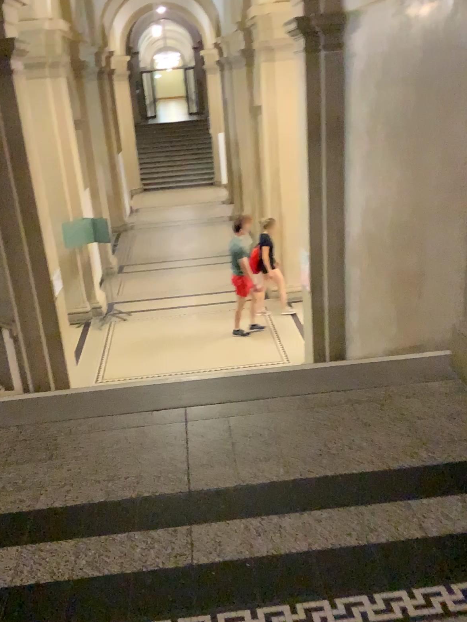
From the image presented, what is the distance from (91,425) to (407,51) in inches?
124

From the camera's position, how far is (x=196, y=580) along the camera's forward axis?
204cm

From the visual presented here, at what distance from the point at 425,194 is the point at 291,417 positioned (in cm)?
218

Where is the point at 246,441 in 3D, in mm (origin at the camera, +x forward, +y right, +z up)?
(2825, 59, -580)

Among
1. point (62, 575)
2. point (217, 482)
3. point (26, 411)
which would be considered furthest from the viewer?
point (26, 411)

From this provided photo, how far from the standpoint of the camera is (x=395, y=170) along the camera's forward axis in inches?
180

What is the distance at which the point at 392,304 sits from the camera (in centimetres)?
494

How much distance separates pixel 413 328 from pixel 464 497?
100 inches

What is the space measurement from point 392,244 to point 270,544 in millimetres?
3093

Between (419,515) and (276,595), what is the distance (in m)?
0.63

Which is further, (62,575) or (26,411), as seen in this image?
(26,411)

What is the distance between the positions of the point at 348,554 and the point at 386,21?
3.77 m

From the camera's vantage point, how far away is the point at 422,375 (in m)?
3.27

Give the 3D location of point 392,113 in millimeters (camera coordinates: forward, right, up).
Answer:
(4499, 1123, 1392)

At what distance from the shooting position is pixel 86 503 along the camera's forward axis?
2456 millimetres

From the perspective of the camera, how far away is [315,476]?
253 centimetres

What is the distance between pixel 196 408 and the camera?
312cm

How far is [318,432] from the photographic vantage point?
2.85 m

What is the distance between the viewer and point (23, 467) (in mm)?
2715

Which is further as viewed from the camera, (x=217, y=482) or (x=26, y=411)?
(x=26, y=411)

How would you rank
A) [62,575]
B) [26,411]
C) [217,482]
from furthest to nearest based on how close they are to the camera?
[26,411] → [217,482] → [62,575]

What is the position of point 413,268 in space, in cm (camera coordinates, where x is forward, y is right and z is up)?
(465, 131, 31)
